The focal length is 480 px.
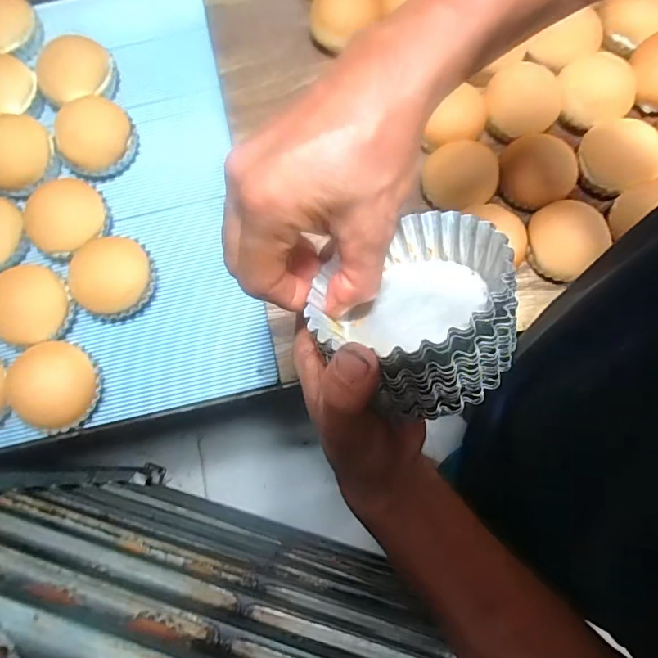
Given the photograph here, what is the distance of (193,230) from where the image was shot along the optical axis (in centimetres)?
58.7

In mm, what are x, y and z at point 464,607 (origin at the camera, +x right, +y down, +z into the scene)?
(75, 153, 265)

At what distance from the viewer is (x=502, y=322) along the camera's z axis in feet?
0.721

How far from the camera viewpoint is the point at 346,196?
211mm

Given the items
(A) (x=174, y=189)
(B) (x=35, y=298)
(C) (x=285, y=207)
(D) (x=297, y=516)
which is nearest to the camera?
(C) (x=285, y=207)

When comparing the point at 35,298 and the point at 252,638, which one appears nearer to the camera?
the point at 252,638

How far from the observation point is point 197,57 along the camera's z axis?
64.2cm

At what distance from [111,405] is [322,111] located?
0.451m

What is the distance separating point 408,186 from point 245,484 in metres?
1.088

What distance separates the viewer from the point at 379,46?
0.215 metres

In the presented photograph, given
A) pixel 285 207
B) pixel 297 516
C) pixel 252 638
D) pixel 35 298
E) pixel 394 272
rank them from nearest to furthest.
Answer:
pixel 285 207, pixel 394 272, pixel 252 638, pixel 35 298, pixel 297 516

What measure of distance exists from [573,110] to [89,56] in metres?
0.603

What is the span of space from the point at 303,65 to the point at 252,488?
93.0 cm

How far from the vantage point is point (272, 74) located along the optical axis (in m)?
0.673

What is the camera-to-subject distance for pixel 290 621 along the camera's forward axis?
1.818 ft

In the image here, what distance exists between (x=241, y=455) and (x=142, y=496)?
0.982ft

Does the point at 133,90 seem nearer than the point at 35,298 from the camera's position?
No

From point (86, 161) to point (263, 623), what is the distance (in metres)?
0.580

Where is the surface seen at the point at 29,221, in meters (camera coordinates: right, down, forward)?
(-0.343, -0.123, 0.551)

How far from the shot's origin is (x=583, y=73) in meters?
0.584

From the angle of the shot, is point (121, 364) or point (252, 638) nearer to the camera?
point (252, 638)

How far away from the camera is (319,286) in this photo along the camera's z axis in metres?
0.267

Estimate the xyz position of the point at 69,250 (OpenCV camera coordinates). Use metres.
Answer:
(-0.300, -0.092, 0.559)
